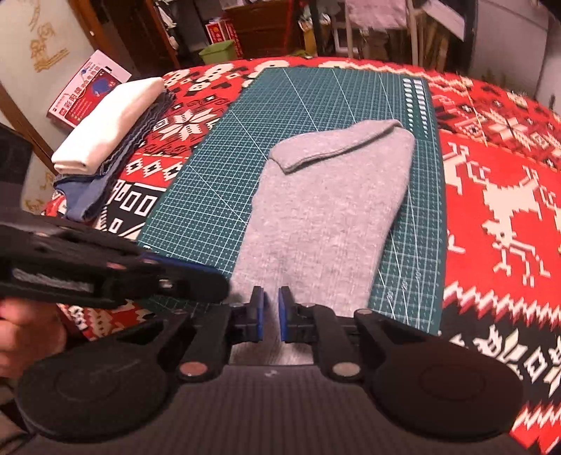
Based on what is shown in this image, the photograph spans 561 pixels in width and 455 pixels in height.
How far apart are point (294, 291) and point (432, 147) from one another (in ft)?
0.751

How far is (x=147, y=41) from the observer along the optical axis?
1856mm

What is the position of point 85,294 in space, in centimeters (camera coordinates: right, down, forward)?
(-7.8, 2.8, 8.8)

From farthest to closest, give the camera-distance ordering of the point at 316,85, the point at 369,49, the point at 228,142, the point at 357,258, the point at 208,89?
the point at 369,49 > the point at 208,89 > the point at 316,85 > the point at 228,142 > the point at 357,258

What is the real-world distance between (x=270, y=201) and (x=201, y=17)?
2625 millimetres

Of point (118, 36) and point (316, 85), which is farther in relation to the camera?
point (118, 36)

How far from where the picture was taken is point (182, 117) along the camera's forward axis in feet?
1.303

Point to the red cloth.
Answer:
[497, 195]

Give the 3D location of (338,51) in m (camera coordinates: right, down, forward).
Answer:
(0.505, -1.303, 1.521)

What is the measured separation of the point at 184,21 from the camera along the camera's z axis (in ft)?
6.000

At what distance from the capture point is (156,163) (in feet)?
1.110

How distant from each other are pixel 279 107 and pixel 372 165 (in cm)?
20.2

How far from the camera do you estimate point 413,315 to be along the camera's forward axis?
0.162 m

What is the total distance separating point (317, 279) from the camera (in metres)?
0.164

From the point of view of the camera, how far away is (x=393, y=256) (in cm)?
19.1

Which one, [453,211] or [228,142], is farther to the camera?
[228,142]

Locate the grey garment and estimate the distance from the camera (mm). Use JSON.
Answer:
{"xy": [325, 217], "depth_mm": 183}

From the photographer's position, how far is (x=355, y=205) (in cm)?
18.2

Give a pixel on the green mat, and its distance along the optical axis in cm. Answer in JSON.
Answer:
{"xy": [280, 116], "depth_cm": 32.8}

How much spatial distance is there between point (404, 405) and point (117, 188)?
0.397 m
